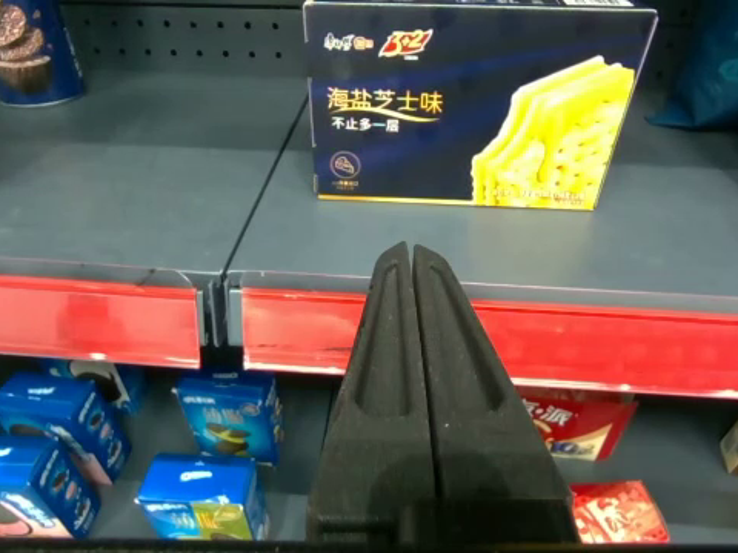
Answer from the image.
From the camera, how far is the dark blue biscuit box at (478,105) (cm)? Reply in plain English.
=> Looks like 25.9 cm.
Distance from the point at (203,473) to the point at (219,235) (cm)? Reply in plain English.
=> About 28.2 cm.
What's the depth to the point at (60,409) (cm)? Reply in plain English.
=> Roughly 52.2 cm.
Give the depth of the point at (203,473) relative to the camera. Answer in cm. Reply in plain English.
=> Estimated at 45.8 cm.
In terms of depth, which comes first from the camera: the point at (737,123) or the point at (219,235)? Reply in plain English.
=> That would be the point at (219,235).
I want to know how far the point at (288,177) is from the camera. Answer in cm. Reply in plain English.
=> I'd estimate 32.2 cm.
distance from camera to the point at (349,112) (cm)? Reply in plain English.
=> It's about 26.8 cm away.
